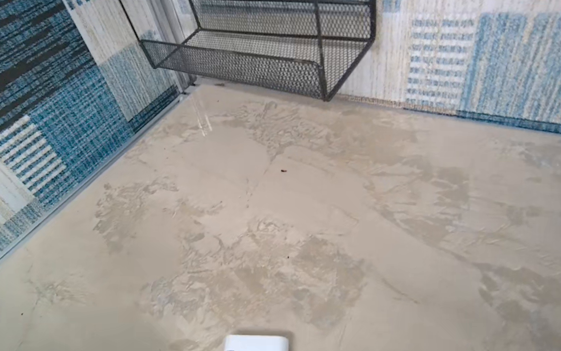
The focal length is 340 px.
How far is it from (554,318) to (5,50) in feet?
2.226

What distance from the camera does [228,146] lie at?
1.640 feet

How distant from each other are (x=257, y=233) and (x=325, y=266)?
0.086 metres

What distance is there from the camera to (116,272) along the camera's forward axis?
1.221 feet

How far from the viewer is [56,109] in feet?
1.728

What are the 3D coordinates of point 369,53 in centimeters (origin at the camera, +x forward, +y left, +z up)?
(49.7, -11.8, 15.4)

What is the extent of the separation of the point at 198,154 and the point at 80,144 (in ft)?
0.799

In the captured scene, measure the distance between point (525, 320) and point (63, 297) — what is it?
1.459 ft

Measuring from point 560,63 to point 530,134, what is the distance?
0.069m

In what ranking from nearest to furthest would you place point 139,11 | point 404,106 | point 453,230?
point 453,230 < point 404,106 < point 139,11

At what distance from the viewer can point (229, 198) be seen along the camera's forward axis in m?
0.423

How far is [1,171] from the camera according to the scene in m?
0.476

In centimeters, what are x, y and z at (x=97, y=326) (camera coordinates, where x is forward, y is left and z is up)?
(32.6, 19.2, -14.8)

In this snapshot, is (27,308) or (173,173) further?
(173,173)

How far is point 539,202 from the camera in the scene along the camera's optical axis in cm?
34.6

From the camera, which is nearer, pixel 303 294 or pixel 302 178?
pixel 303 294

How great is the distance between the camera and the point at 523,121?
0.442 meters

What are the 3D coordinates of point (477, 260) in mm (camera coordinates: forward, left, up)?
(315, -170, -71)

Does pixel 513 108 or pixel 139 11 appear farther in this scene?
pixel 139 11

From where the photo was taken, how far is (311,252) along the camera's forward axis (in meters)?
0.348

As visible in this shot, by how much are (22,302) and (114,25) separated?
0.446 meters

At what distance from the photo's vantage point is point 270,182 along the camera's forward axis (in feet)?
1.414

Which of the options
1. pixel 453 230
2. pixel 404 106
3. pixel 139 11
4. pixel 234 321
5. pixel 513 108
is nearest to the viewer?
pixel 234 321
